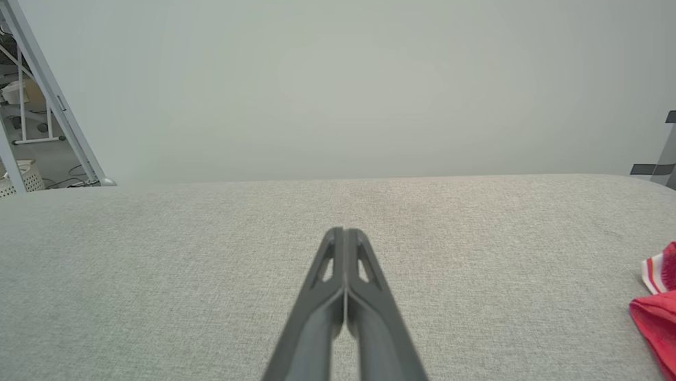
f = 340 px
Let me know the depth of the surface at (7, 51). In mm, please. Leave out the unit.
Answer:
1752
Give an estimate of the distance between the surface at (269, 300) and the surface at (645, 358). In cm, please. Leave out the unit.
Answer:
26.5
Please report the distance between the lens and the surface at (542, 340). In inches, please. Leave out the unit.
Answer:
8.9
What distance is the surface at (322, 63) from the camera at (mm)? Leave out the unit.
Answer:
590
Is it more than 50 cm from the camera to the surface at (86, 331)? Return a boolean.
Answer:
False
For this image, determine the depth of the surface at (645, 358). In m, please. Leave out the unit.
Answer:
0.207
